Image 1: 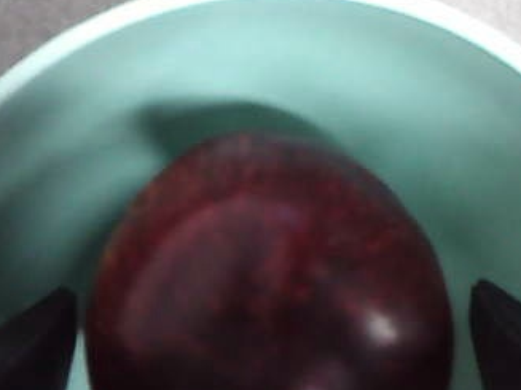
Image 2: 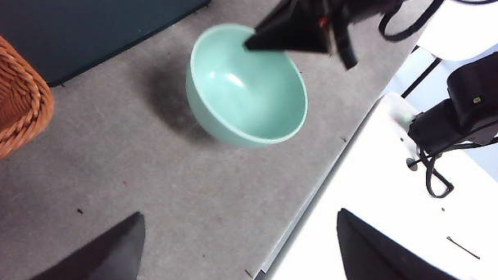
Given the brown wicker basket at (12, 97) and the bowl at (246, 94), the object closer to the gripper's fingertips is the brown wicker basket.
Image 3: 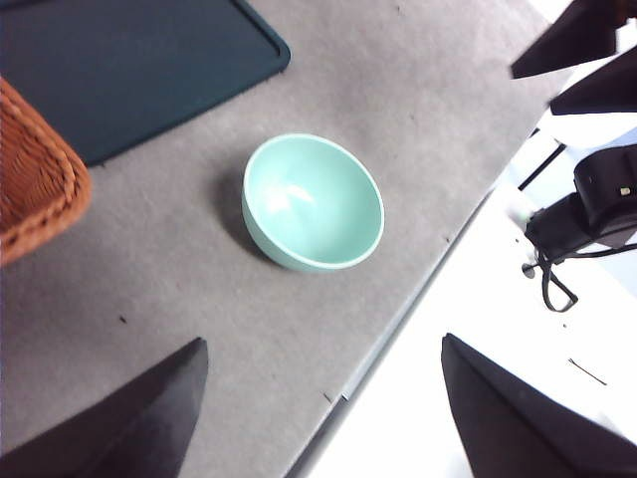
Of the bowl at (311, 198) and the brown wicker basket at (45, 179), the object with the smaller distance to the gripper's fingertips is the brown wicker basket.
